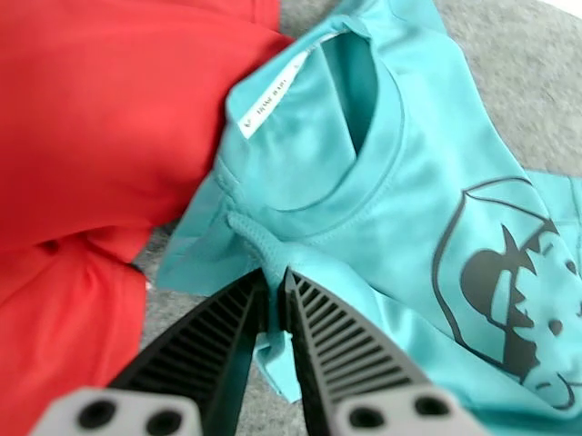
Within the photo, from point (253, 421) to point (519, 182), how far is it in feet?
0.654

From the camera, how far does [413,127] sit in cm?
23.5

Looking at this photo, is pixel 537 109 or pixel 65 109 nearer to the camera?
pixel 65 109

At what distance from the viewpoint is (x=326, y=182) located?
21.1 centimetres

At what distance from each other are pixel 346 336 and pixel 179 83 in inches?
6.42

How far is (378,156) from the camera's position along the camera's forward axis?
218 mm

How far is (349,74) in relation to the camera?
23.1cm

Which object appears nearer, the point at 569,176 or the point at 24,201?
the point at 24,201

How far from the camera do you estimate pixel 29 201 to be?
183 mm

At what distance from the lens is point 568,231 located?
25.7 cm

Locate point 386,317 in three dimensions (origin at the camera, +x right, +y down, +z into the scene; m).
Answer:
(0.052, 0.052, 0.207)

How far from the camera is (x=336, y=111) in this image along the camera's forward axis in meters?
0.215

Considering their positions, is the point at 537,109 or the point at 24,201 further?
the point at 537,109

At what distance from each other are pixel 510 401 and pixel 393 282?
0.082 meters

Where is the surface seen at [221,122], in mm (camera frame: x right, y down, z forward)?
(-32, -47, 214)

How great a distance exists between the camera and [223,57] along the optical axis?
22.2 cm

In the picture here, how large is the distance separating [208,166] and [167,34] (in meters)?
0.073

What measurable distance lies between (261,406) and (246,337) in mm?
113

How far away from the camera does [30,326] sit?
17.6cm

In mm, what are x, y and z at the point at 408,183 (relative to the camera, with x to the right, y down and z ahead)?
(68, -16, 224)

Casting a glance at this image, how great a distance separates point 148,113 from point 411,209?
0.143 meters
